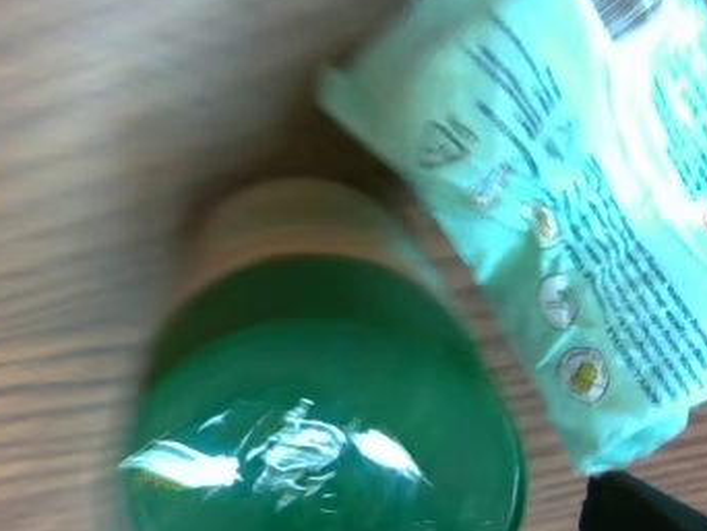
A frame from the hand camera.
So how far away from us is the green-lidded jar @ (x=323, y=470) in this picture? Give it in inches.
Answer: 4
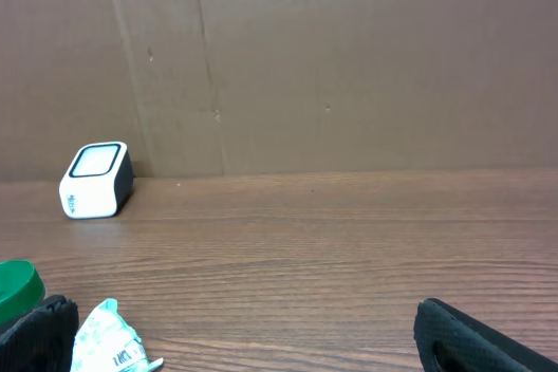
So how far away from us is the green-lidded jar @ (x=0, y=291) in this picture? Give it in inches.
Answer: 11
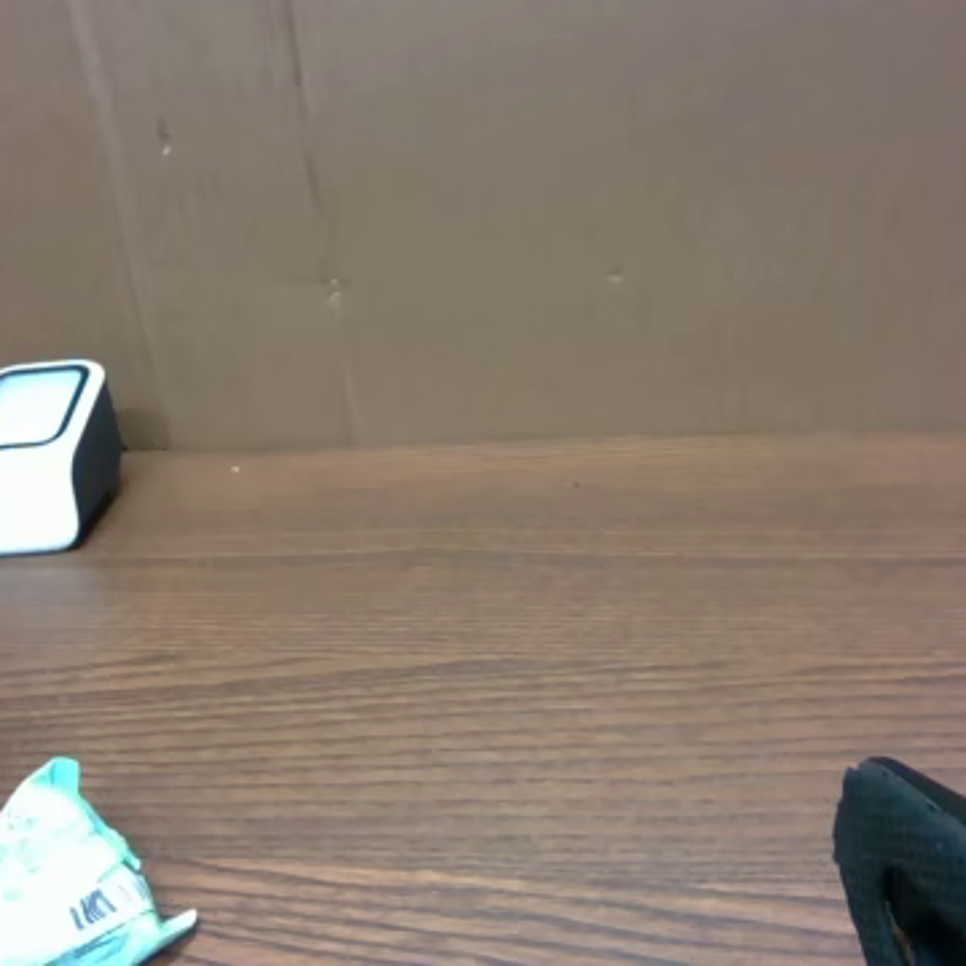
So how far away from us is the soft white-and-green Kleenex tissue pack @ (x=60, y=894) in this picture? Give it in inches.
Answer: 11
